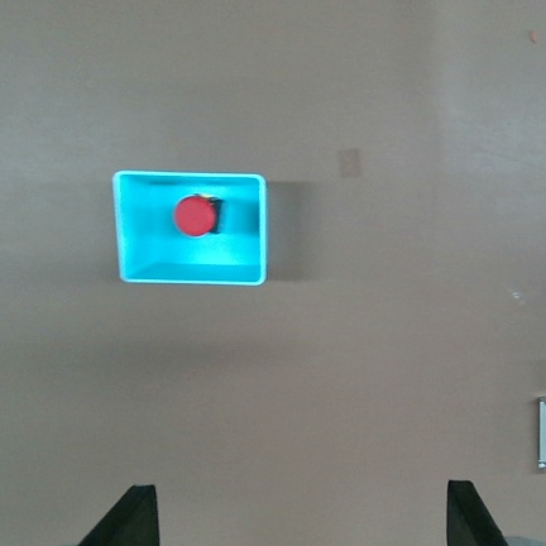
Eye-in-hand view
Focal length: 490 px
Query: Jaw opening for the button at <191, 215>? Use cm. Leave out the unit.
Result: 4.0
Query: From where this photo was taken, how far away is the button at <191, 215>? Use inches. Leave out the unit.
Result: 18.5
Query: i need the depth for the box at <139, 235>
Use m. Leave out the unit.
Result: 0.519
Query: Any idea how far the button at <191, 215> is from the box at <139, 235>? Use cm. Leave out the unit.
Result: 8.7
